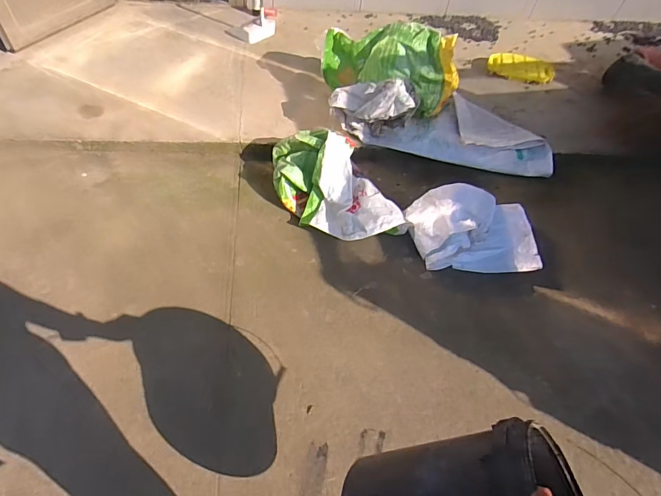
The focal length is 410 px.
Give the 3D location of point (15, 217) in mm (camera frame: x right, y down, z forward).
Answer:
(-1286, -123, 1570)

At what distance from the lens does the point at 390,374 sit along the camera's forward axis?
4.627 feet

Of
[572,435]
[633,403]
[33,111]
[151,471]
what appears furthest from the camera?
[33,111]

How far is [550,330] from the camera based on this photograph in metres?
1.65

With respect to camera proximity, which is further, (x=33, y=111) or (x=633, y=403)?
(x=33, y=111)

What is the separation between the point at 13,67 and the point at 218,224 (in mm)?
1503

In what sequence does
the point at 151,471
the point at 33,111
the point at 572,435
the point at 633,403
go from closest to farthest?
the point at 151,471, the point at 572,435, the point at 633,403, the point at 33,111

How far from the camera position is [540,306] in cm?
167.9

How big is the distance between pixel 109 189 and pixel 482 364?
1.66 meters

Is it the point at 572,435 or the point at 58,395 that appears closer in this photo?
the point at 58,395

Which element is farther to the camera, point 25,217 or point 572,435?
point 25,217

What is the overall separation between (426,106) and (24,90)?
2012 mm

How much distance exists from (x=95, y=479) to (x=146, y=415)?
0.662ft

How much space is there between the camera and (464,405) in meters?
1.38

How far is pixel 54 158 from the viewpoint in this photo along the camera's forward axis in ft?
5.70

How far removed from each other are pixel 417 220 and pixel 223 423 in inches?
41.62

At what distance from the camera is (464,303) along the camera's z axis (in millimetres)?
1580

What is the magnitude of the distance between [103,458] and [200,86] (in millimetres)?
1752

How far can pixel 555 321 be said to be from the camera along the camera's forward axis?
65.20 inches

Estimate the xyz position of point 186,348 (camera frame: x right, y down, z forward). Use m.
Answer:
(-0.490, 0.340, 1.365)

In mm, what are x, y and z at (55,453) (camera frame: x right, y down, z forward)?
(-802, 597, 1146)

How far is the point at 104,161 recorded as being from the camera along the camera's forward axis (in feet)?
5.86

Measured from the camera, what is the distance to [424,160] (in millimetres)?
2067
